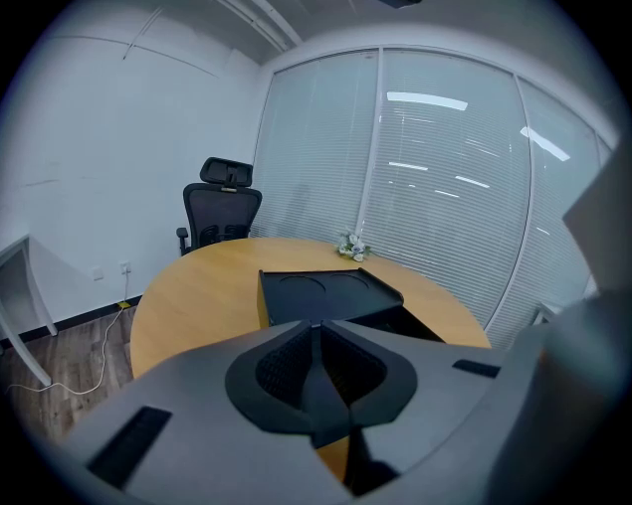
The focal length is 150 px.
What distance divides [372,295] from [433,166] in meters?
0.90

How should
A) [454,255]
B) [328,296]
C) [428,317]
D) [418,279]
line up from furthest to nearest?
[454,255]
[418,279]
[428,317]
[328,296]

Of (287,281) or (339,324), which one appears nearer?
(339,324)

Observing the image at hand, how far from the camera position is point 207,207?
77.5 centimetres

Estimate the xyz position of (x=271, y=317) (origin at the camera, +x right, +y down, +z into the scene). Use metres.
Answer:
(-0.052, 0.077, 0.165)

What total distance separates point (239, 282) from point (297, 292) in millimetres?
189

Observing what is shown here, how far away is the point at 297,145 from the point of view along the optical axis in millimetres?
1015

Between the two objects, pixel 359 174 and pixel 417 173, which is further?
pixel 359 174

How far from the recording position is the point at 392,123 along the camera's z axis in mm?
696

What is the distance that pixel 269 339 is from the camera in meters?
0.08

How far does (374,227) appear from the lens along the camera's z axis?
878 mm

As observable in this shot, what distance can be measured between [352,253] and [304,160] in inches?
32.60

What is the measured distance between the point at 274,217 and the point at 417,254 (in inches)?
43.23

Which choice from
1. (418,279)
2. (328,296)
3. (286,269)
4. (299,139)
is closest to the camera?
(328,296)

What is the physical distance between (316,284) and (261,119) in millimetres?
1680

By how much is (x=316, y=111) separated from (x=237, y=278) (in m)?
1.28

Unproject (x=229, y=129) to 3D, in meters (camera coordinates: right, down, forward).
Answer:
(-0.780, -1.104, 1.007)

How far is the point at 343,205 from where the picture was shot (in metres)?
0.95

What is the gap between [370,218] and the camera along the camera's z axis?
2.887 ft

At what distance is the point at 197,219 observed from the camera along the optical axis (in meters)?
0.78

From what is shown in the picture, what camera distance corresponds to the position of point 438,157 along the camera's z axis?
2.067 ft

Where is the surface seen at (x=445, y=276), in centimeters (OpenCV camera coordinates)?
(76.7, 14.8, 72.5)

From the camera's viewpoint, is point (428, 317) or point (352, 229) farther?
point (352, 229)
